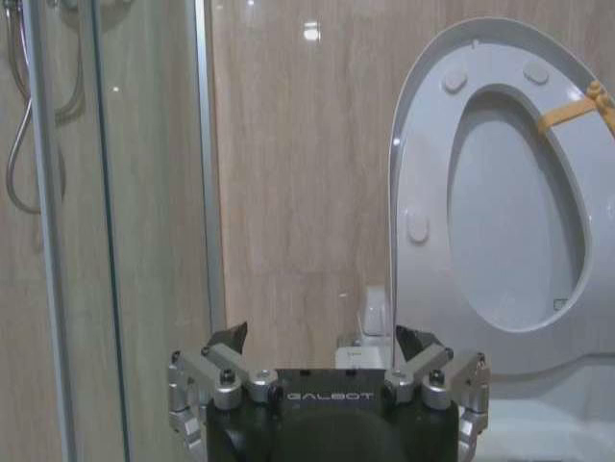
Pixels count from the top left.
1. Find the distance between the point at [426, 21] and the camera. No need to be exact.
Its depth is about 788mm.
2. Give the 3D distance separating the point at [253, 320] and the point at [551, 295]. No need to be exact.
My estimate is 651mm.
3. I'm trying to tell which is farther from the camera, the point at [551, 295] or the point at [253, 320].
The point at [253, 320] lies farther out.
4. Tell me if the point at [533, 340] is farther away than the point at [352, 220]. (yes/no)
no
5. I want to know how far the point at [426, 21] is from the point at [481, 261]. No need to be exact.
503mm or so.
6. What distance is the point at [454, 71] from the camera at? No need to be exact.
546mm.
7. Tell me the distance between the camera and the point at [481, 261]. No need to be exact.
Looks like 547mm.
8. I'd like to know the distance between the point at [352, 220] and the point at [454, 71]. No need to be exact.
Estimated: 360mm.
